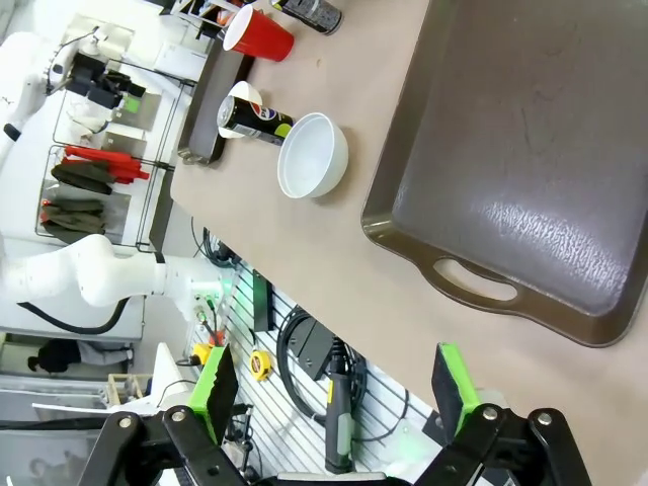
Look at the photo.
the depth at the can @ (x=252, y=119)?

52 centimetres, roughly.

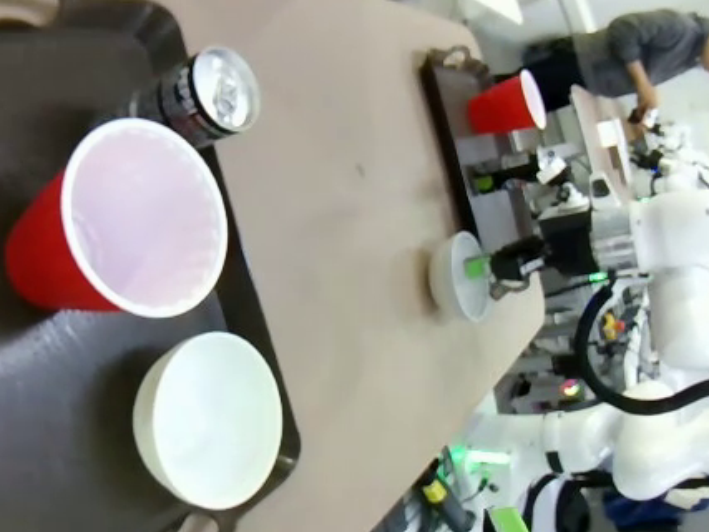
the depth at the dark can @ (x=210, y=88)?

37 centimetres, roughly.

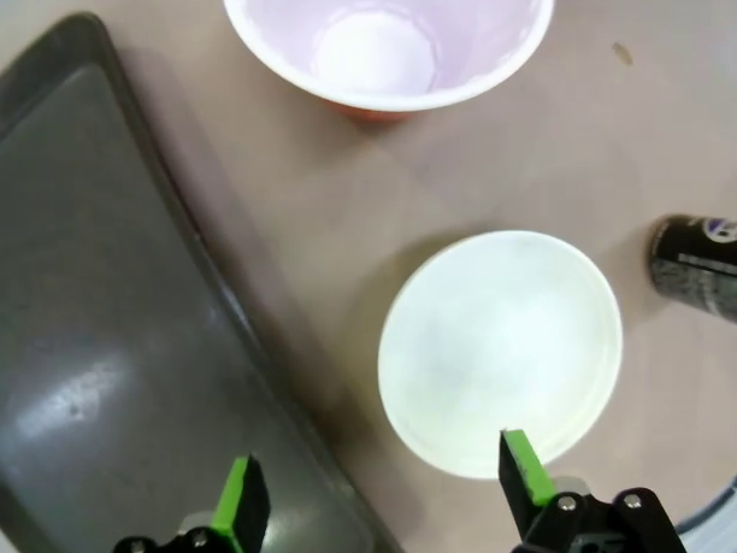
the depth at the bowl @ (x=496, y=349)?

18 centimetres, roughly.

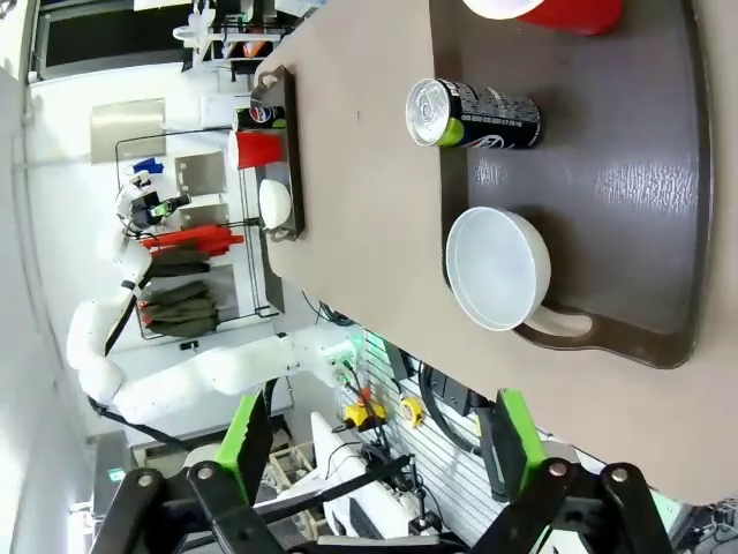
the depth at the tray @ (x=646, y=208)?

27 centimetres, roughly.

